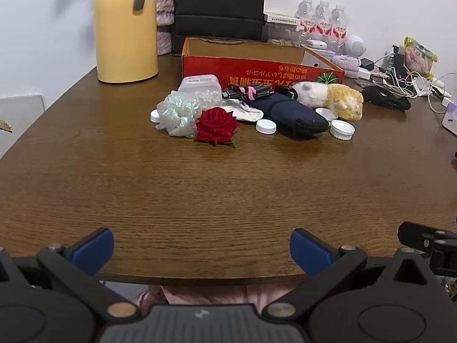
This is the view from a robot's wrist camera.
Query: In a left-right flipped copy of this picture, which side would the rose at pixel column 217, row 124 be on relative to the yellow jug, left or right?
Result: Left.
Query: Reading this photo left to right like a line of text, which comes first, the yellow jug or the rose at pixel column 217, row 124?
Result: The yellow jug.
